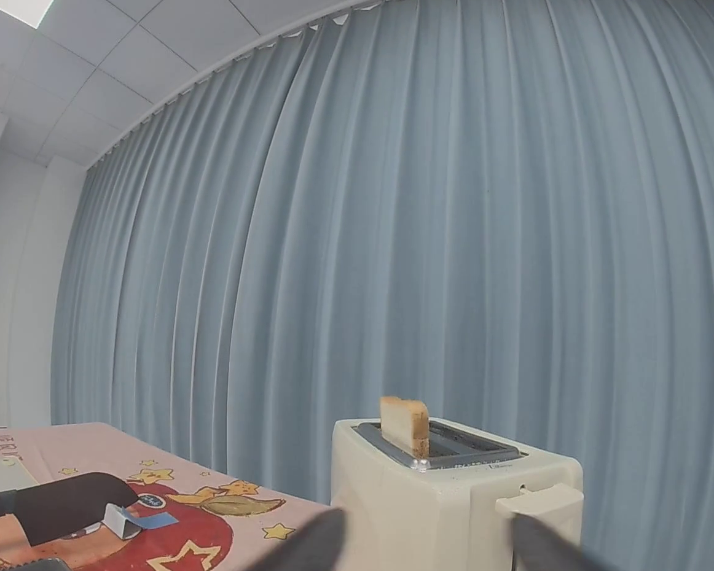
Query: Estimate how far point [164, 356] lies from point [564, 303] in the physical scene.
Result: 173.6 centimeters
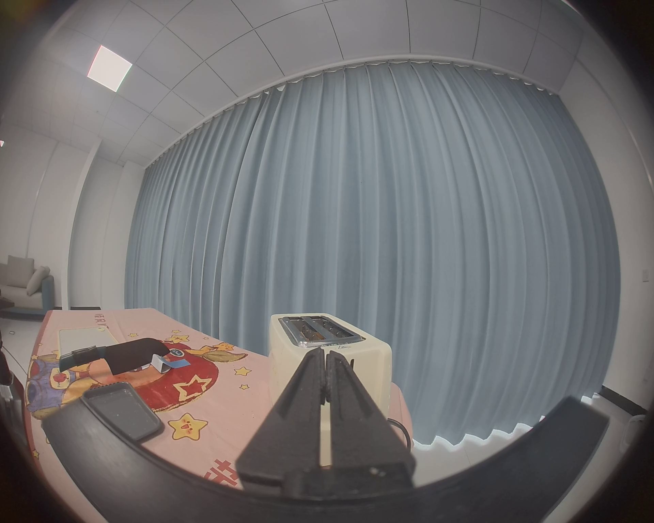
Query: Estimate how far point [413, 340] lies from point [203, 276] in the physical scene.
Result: 145.2 centimeters
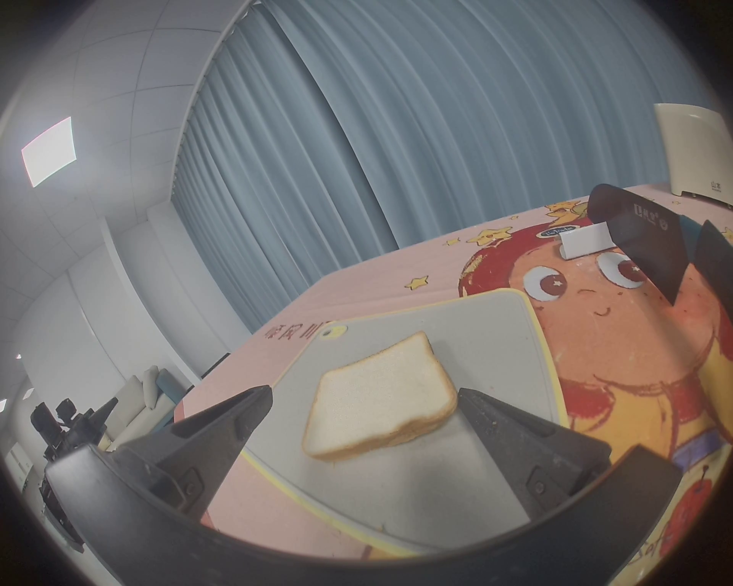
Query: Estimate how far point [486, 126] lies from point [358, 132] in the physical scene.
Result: 55.3 centimeters
